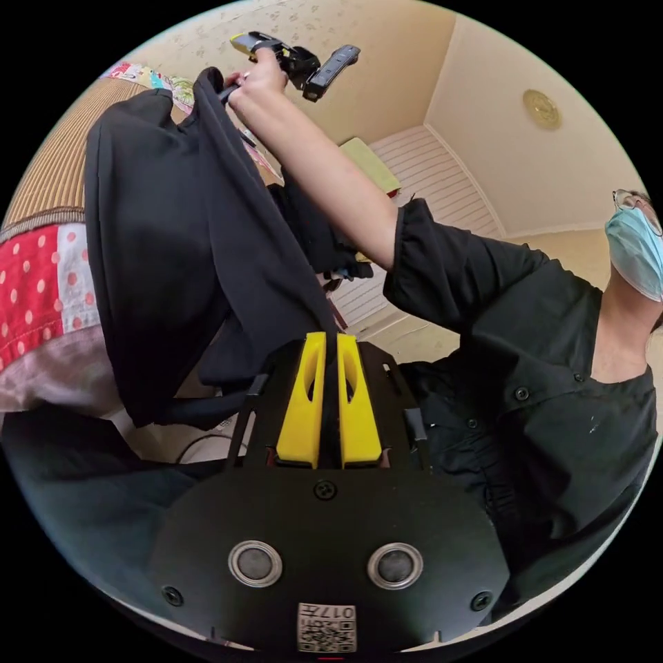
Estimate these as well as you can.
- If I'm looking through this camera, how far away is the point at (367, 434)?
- ~0.068 meters.
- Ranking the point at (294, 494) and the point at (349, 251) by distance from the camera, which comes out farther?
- The point at (349, 251).
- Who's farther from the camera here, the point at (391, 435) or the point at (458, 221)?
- The point at (458, 221).
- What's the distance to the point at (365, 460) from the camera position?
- ~0.060 meters.
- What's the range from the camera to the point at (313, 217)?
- ~0.729 meters.
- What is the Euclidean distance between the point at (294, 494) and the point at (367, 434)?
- ~0.035 meters.
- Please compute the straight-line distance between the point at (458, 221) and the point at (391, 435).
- ~3.739 meters.
